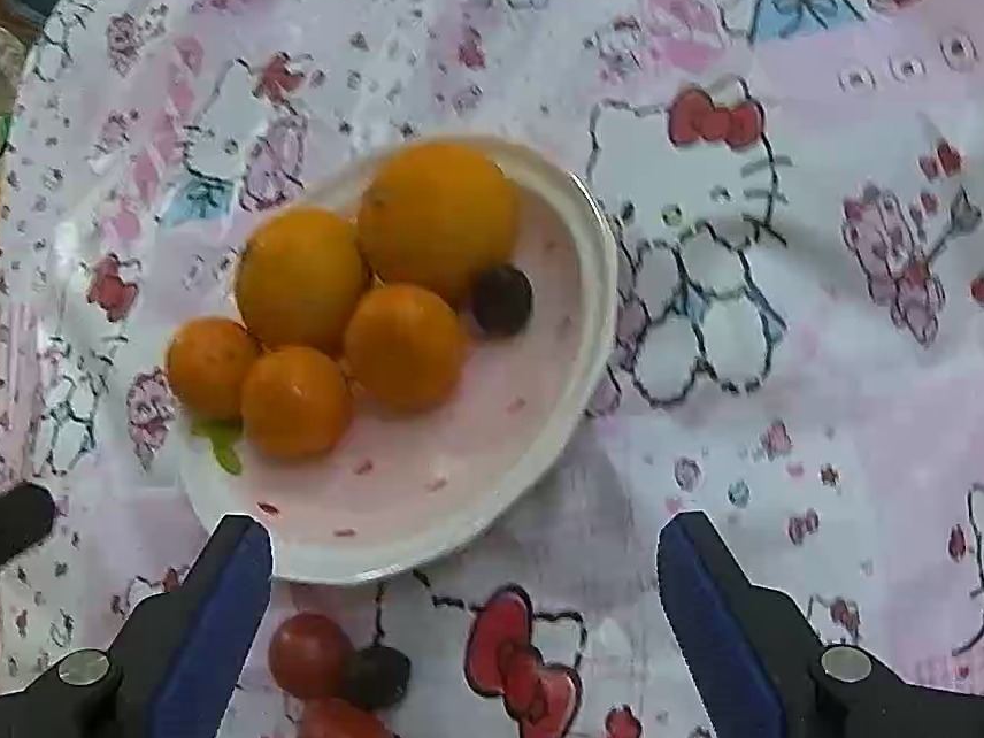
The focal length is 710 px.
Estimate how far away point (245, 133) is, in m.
0.391
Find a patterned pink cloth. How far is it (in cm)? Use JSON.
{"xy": [967, 60], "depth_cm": 19.4}
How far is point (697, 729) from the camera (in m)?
0.163
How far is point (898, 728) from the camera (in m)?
0.060
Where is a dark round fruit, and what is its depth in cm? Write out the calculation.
Position in the image: (501, 293)
Opposite edges: (501, 264), (501, 337)
Span in the image = 337 − 264 = 73 px
Actual span ≈ 2.7 cm
Depth = focal length × actual span / span in the image = 710 × 2.7 / 73 = 26.3 cm
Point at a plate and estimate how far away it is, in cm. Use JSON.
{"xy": [406, 491], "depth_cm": 25.3}
